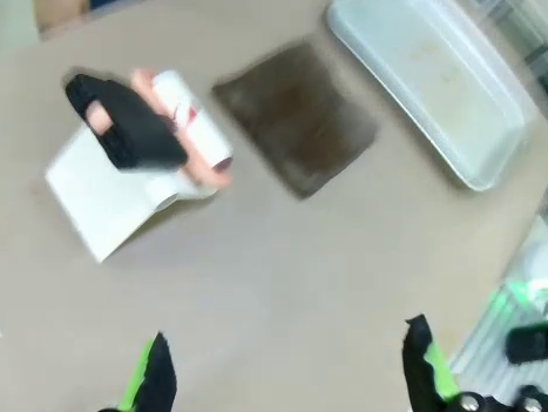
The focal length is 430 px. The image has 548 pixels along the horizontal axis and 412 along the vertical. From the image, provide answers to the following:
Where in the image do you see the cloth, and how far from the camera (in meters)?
(296, 119), 0.500 meters

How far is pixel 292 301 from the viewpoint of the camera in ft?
1.409

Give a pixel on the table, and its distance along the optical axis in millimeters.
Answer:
[264, 269], 430 millimeters

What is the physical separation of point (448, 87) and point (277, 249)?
436mm

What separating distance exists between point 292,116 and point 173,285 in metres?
0.242

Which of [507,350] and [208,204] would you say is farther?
[507,350]

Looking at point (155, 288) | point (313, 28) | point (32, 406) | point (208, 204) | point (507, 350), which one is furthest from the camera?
point (507, 350)

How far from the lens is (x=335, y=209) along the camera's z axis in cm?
48.8

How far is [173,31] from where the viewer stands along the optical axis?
0.490 m

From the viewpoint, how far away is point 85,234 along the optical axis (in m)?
0.367

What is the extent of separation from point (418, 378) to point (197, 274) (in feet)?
1.033

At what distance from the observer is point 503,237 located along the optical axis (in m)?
0.592

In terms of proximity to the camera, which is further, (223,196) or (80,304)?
(223,196)

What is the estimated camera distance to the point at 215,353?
1.248 ft

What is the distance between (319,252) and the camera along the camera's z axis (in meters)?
0.461

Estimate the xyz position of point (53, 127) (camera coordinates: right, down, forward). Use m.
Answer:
(-0.226, -0.081, 0.392)

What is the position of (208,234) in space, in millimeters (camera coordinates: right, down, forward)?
(-65, 28, 419)

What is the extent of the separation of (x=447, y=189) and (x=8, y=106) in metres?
0.566

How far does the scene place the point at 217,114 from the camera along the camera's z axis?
47.1cm
